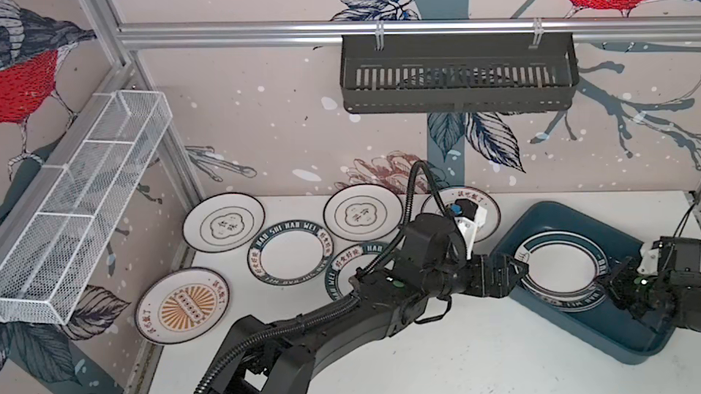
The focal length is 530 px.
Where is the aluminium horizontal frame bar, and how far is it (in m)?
(125, 30), 0.935 m
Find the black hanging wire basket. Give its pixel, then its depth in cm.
(378, 74), 95.3 cm
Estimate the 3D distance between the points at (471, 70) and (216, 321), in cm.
70.4
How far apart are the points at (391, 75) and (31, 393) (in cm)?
75.1
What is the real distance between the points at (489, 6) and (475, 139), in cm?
28.9
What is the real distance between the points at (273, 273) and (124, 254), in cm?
27.1
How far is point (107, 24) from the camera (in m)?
0.909
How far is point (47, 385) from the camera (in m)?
0.793
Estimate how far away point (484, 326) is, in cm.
101.0
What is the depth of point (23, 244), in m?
0.691
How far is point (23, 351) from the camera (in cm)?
75.3
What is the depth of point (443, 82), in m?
1.065
